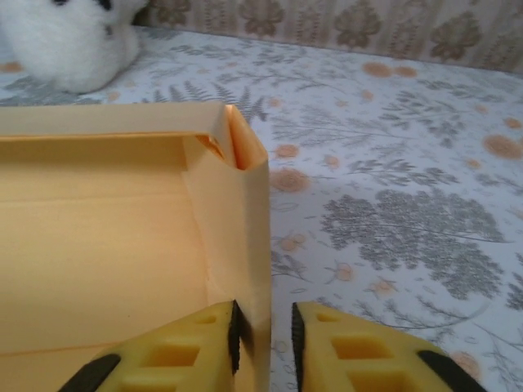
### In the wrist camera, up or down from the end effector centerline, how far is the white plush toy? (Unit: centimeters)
7.5 up

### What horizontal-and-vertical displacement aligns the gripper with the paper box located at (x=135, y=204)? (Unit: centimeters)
4.8 left; 1.9 up

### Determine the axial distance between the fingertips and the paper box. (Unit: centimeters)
3.6

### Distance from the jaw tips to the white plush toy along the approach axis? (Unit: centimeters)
27.6

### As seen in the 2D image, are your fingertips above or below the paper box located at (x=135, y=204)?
Below

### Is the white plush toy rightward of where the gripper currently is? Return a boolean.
False

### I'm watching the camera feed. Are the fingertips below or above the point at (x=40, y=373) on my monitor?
Above

